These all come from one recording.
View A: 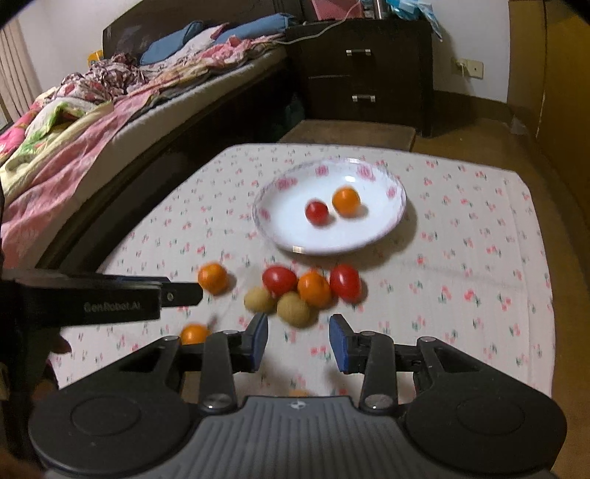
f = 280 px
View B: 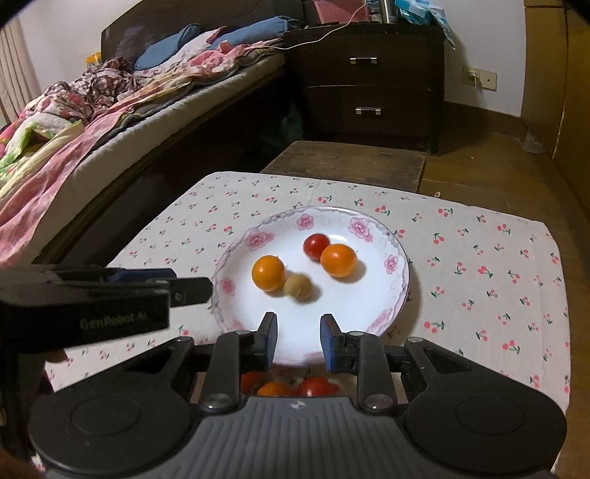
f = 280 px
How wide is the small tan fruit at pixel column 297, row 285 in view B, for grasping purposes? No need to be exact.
3 centimetres
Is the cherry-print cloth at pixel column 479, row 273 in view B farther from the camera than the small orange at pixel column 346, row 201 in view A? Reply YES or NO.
NO
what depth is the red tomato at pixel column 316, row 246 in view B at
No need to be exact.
28 centimetres
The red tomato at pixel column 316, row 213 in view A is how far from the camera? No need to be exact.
32 centimetres
